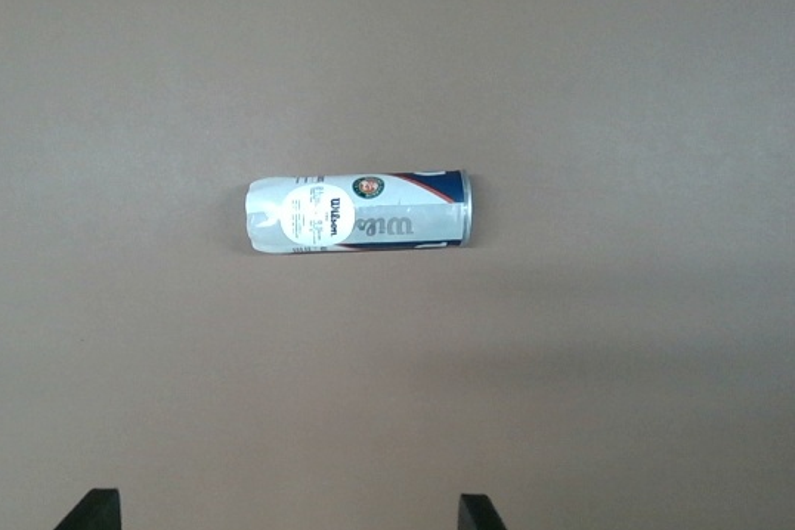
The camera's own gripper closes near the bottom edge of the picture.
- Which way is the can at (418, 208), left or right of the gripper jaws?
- right
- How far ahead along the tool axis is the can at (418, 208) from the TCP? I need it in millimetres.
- about 379 mm
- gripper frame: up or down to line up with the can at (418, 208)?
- up
